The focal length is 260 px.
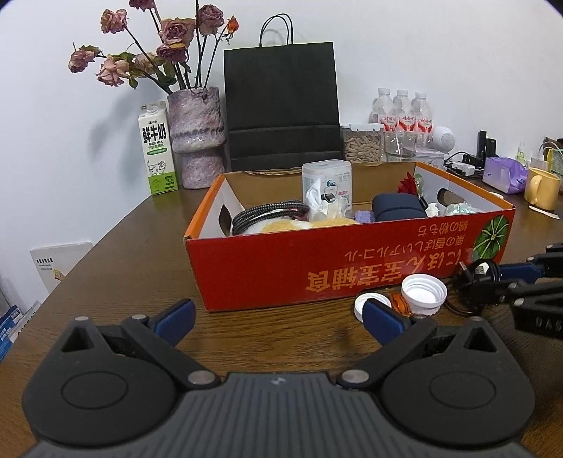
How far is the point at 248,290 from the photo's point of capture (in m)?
0.208

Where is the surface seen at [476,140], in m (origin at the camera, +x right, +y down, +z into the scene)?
(0.694, -0.334, 0.687)

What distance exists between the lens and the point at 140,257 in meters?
0.325

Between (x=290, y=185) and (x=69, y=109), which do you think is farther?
(x=69, y=109)

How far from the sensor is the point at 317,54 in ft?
1.610

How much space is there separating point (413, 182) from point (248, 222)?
0.260m

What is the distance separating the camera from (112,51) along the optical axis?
1.706 feet

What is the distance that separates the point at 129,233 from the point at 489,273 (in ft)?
1.657

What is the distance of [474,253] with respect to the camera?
21.4cm

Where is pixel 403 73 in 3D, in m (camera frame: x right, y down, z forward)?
(0.366, -0.478, 0.601)

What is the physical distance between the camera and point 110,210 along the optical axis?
2.428 ft

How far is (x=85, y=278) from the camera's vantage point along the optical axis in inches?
11.05

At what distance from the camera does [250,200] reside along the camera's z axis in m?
0.414

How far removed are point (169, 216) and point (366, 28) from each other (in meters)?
0.719

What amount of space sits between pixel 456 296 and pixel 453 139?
0.654 metres

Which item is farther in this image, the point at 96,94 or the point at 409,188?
the point at 96,94

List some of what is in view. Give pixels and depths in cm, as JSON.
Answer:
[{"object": "navy pouch", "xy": [398, 209], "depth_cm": 30.2}, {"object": "tissue pack", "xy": [326, 183], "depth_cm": 32.2}]

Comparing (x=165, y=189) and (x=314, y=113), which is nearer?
(x=314, y=113)
